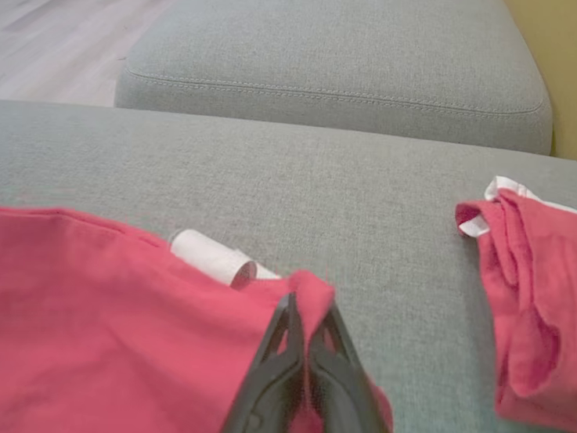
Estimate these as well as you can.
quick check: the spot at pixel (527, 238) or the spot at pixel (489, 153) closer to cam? spot at pixel (527, 238)
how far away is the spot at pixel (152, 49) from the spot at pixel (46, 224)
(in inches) 16.4
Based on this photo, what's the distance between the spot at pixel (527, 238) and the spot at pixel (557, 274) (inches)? 0.9
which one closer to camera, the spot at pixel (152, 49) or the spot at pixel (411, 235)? spot at pixel (411, 235)
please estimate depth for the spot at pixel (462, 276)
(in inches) 8.2
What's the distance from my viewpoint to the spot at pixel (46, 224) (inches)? 6.4
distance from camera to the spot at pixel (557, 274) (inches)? 5.8
